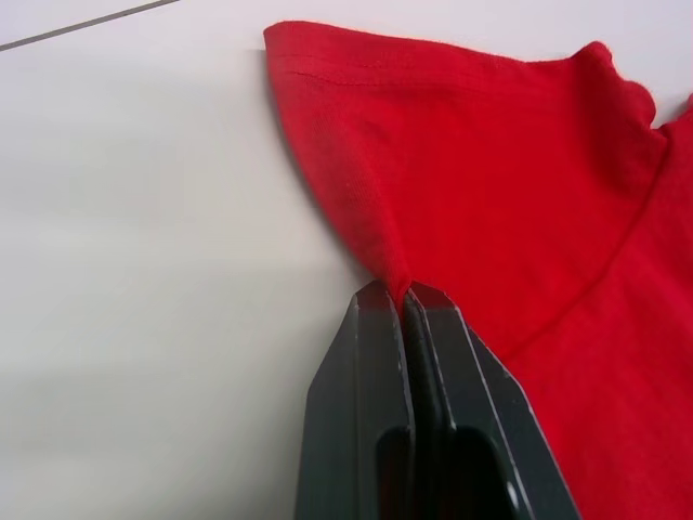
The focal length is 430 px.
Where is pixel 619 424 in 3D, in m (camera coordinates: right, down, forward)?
(0.061, 0.037, 0.094)

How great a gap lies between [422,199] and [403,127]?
0.076 ft

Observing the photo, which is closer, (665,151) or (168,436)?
(168,436)

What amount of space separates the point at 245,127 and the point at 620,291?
4.27 inches

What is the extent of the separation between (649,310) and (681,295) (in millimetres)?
13

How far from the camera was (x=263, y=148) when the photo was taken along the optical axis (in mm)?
110

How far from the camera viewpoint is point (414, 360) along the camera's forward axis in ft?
0.227

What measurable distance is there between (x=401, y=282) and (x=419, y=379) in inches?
1.08

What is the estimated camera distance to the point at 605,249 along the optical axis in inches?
4.67

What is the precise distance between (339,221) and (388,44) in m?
0.058

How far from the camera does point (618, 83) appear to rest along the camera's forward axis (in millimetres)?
134

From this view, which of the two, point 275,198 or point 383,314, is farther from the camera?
point 275,198

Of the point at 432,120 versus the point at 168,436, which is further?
the point at 432,120

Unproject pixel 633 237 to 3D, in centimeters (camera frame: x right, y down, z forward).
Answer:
(8.4, -0.6, 12.3)

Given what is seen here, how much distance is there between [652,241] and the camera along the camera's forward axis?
0.123 meters

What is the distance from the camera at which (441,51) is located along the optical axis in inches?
4.92

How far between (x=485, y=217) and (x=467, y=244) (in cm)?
1.1

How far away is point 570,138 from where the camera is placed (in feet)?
0.438

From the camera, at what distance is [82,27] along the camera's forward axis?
0.117 metres

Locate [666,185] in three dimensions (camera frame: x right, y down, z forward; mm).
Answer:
(99, -23, 129)

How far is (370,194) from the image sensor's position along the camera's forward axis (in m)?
0.099
